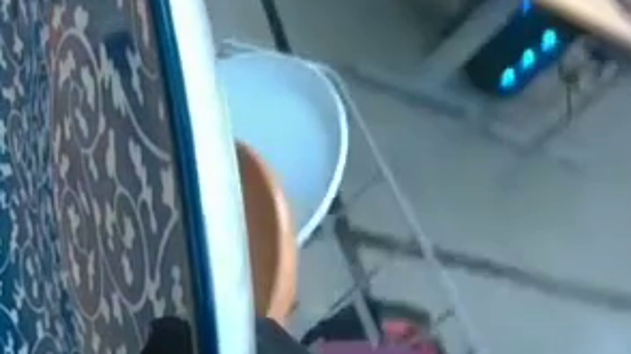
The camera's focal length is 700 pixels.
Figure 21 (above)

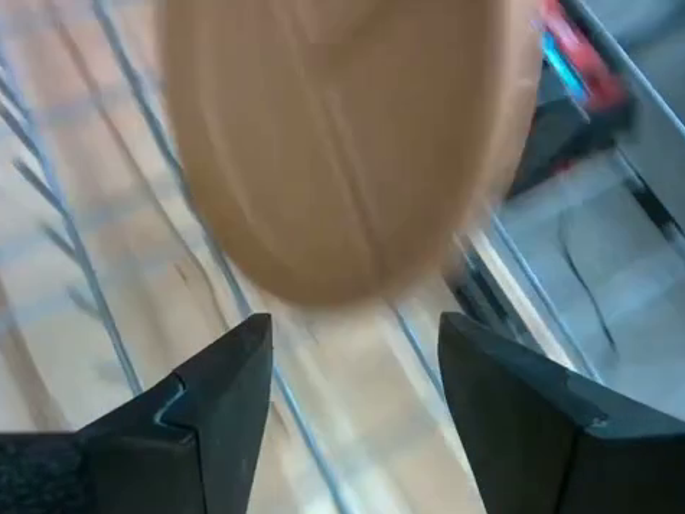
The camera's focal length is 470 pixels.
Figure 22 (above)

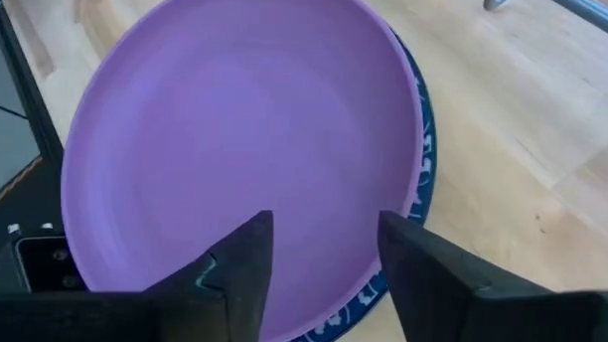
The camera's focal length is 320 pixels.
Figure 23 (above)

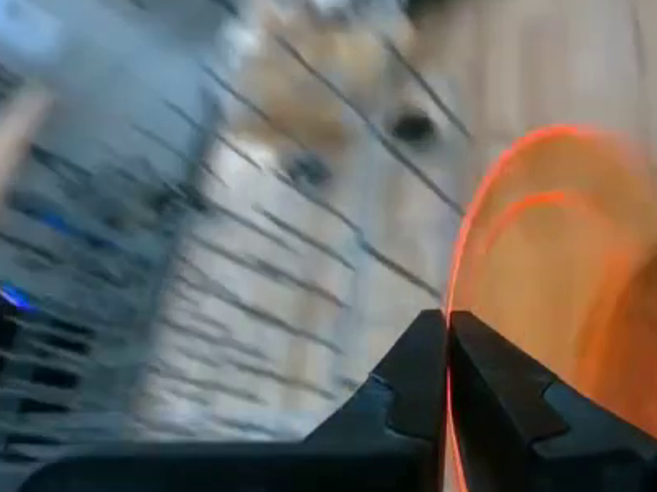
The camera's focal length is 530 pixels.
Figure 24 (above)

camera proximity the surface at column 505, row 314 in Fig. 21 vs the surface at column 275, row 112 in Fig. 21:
The surface at column 275, row 112 in Fig. 21.
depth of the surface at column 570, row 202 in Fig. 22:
137 cm.
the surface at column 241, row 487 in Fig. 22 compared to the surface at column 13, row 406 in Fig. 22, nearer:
The surface at column 241, row 487 in Fig. 22.
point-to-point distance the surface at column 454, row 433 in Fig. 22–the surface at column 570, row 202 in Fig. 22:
127 cm.
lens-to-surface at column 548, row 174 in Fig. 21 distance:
351 cm.
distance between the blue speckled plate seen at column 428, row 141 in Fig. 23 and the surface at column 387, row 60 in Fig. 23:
4 cm.
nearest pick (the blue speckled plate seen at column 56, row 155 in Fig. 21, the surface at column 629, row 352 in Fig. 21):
The blue speckled plate seen at column 56, row 155 in Fig. 21.
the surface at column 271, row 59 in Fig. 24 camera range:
56 cm.
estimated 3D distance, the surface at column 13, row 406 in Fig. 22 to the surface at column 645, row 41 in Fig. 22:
202 cm.
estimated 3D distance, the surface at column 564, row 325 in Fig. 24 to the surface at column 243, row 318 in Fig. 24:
38 cm.
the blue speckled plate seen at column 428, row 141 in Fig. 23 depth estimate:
14 cm.
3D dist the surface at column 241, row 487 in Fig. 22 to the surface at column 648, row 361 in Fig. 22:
144 cm.
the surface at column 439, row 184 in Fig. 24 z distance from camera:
44 cm.
